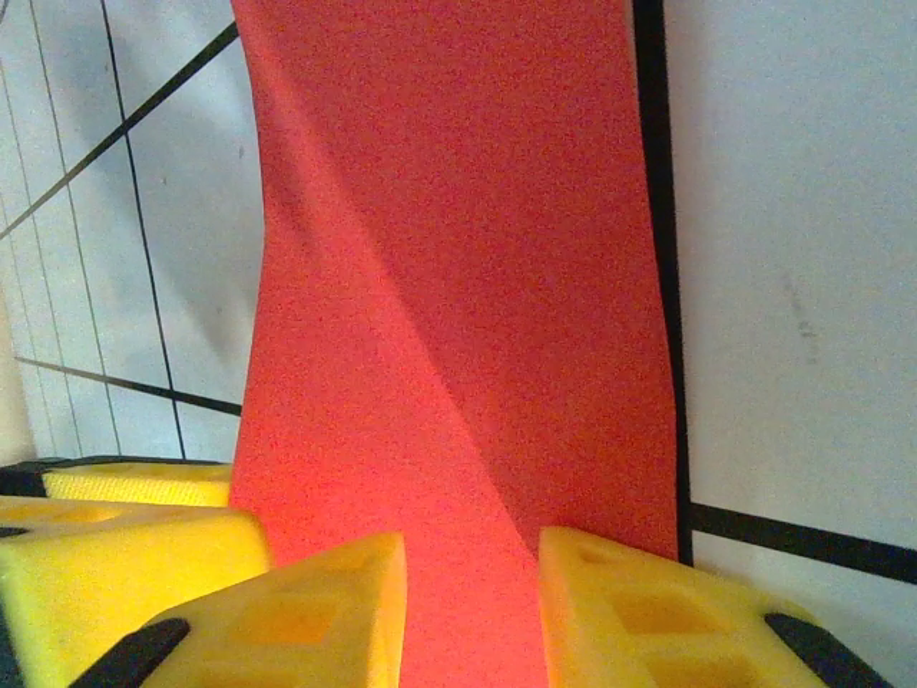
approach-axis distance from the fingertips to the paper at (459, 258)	24 mm.
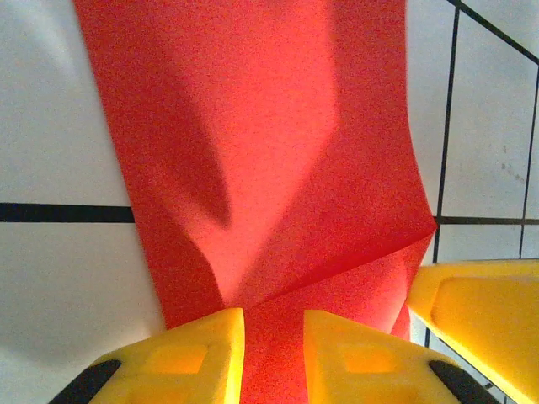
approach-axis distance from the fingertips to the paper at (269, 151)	28 mm.
